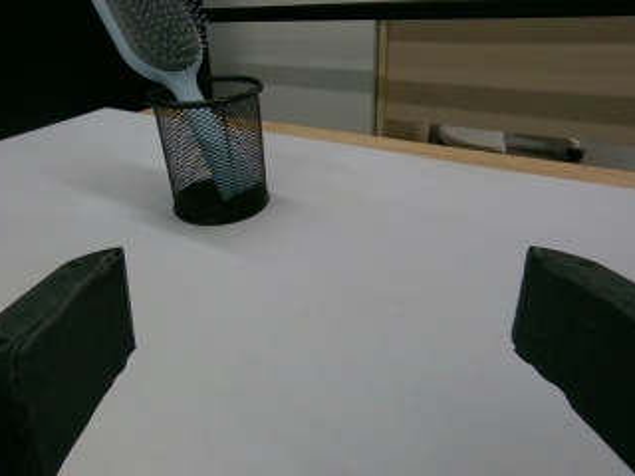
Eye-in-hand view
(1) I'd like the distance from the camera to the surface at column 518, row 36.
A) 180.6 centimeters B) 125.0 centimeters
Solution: B) 125.0 centimeters
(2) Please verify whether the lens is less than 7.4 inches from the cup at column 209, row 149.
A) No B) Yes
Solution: A) No
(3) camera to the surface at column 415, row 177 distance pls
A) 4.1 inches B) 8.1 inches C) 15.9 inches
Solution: C) 15.9 inches
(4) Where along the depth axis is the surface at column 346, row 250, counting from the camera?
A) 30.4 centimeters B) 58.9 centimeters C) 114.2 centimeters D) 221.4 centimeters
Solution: A) 30.4 centimeters
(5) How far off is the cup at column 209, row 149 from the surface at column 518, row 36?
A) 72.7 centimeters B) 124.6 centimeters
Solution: B) 124.6 centimeters
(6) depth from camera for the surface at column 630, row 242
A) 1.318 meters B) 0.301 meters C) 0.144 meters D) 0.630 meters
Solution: B) 0.301 meters
